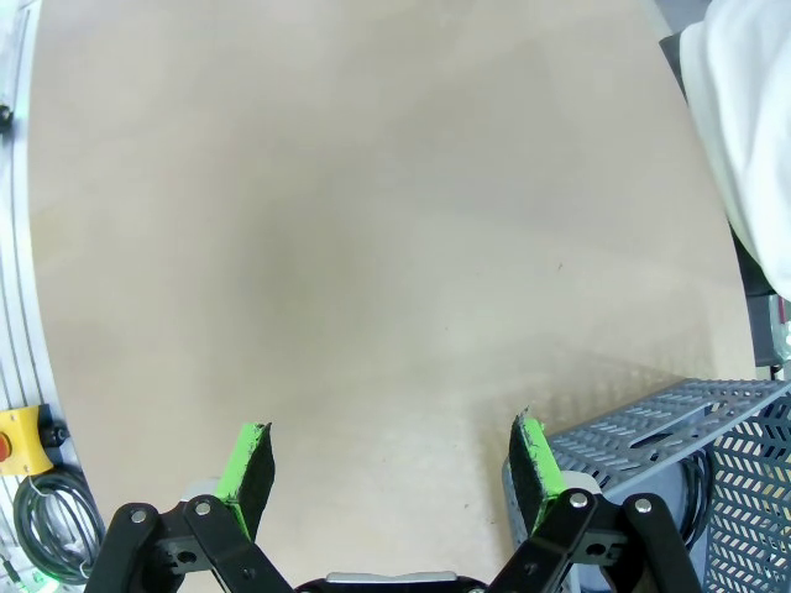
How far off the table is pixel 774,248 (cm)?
3.0

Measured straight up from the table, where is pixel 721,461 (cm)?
2.3

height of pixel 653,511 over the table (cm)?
22.5

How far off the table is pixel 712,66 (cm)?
4.2

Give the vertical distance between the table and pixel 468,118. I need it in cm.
0.0

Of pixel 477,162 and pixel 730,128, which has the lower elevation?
pixel 477,162

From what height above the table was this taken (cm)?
29.8

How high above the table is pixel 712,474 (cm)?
1.7

